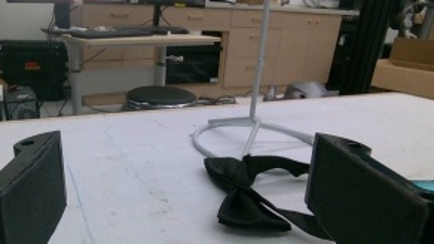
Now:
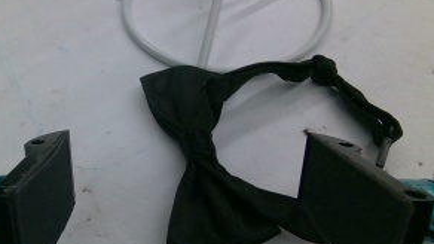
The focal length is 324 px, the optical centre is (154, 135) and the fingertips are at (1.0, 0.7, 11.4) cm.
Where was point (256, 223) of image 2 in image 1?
[276, 218]
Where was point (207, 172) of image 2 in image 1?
[244, 190]
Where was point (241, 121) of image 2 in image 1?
[266, 188]
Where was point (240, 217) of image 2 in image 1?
[265, 214]
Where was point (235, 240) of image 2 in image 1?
[261, 220]
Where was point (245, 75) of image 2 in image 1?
[268, 162]
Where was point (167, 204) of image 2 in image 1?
[215, 213]
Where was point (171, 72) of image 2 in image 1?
[223, 157]
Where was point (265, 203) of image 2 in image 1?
[282, 211]
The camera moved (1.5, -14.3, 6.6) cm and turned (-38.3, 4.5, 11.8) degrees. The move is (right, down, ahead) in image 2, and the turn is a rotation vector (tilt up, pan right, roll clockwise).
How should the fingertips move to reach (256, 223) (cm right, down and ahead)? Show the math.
Same point in image 1: (276, 218)
Lens distortion: small
With the camera's turn undone = (276, 218) rotated by (38.3, -4.5, -11.8) degrees = (247, -34)
Shift in y = -34 - 223 = -257 px
Pixels from centre = -34 - 135 = -169 px
Depth = (focal length · move down - pixels from centre · move ahead) / shift = (324 · (-14.3) - (-169) · 6.6) / (-257) = (-4633.2 - (-1115.4)) / (-257) = -3517.8 / (-257) = 13.7 cm
Right of the camera = (x - centre x) · depth / focal length = (256 - 154) · 13.7 / 324 = 4.3 cm
Down from the camera = (y - centre y) · depth / focal length = (223 - 135) · 13.7 / 324 = 3.7 cm
Offset = (right, down, depth) - fingertips = (4.3, 3.7, 13.7) - (1.0, 0.7, 11.4) = (3.3, 3.0, 2.3) cm
If I closed now, would that point be between the fingertips? no
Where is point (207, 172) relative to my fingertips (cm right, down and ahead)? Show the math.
Same point in image 1: (244, 190)
Lens distortion: small
With the camera's turn undone = (244, 190) rotated by (38.3, -4.5, -11.8) degrees = (213, -60)
Shift in y = -60 - 172 = -232 px
Pixels from centre = -60 - 135 = -195 px
Depth = (focal length · move down - pixels from centre · move ahead) / shift = (324 · (-14.3) - (-195) · 6.6) / (-232) = (-4633.2 - (-1287)) / (-232) = -3346.2 / (-232) = 14.4 cm
Right of the camera = (x - centre x) · depth / focal length = (207 - 154) · 14.4 / 324 = 2.4 cm
Down from the camera = (y - centre y) · depth / focal length = (172 - 135) · 14.4 / 324 = 1.6 cm
Offset = (right, down, depth) - fingertips = (2.4, 1.6, 14.4) - (1.0, 0.7, 11.4) = (1.4, 0.9, 3.0) cm
If I closed now, would that point be between the fingertips? no
